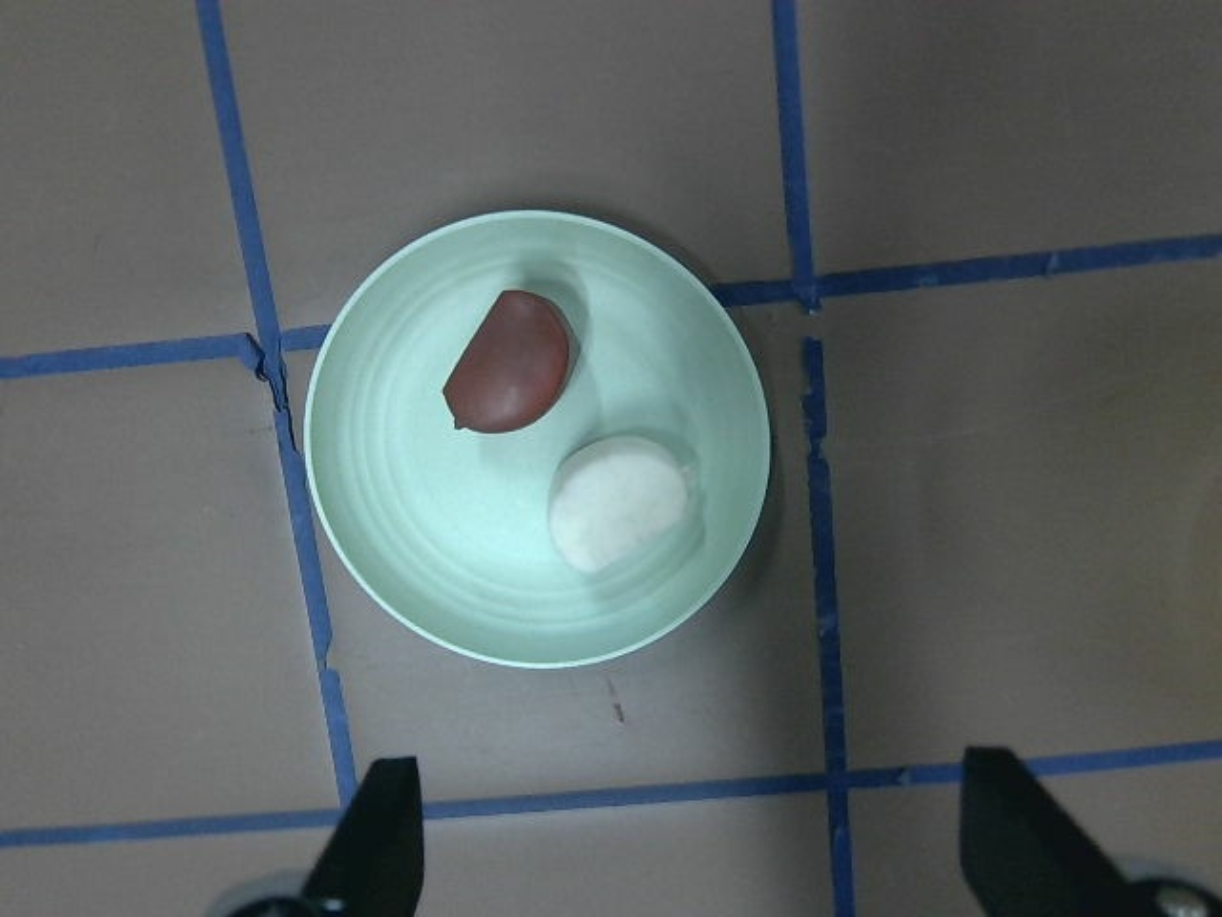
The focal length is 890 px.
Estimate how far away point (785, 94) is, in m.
0.374
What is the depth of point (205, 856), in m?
0.455
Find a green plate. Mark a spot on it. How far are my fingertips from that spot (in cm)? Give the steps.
Where the fingertips would meet: at (684, 779), depth ≈ 16.0 cm
Green plate: at (430, 507), depth ≈ 40.7 cm
Forward = object depth - fingertip depth = 40.7 - 16.0 = 24.7 cm
Right of the fingertips ≈ -9.8 cm
Down from the fingertips ≈ -3.7 cm
Total distance = sqrt(forward^2 + right^2 + down^2) = sqrt(24.7^2 + (-9.8)^2 + (-3.7)^2) = 26.8 cm
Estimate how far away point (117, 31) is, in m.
0.376
